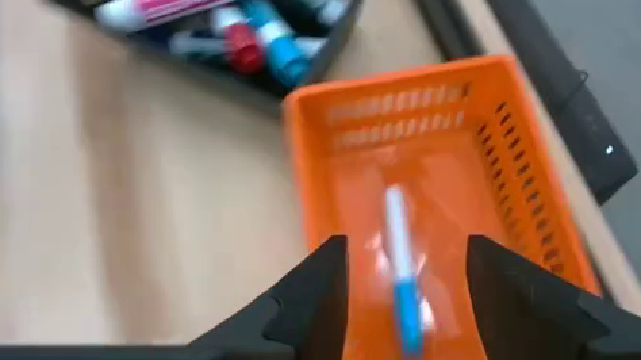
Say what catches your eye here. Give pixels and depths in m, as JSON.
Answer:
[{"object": "blue cap", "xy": [409, 318], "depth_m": 0.212}, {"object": "orange bin", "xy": [413, 199], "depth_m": 0.241}, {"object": "black bin", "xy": [223, 3], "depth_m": 0.252}]

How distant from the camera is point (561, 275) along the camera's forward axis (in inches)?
7.25

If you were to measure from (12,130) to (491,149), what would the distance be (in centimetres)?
28.4

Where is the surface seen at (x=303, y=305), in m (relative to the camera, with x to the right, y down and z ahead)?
(-0.003, 0.020, 0.071)

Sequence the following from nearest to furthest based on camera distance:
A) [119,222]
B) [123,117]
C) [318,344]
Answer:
1. [318,344]
2. [119,222]
3. [123,117]

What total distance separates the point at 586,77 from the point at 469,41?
109.3cm

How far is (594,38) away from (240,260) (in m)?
1.36

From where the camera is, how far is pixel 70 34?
30.5cm

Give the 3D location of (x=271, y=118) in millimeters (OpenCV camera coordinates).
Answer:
(-29, -37, 269)

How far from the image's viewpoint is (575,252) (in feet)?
0.57

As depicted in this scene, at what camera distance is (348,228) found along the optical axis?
24.0cm

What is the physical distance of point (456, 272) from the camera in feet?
0.74

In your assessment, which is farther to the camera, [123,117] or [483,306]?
[123,117]

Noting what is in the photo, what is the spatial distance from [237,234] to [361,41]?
144mm

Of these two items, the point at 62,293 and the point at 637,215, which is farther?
the point at 637,215

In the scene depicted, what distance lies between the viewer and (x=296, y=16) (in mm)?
284

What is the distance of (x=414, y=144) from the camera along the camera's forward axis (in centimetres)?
25.1

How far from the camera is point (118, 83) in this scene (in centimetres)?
28.8
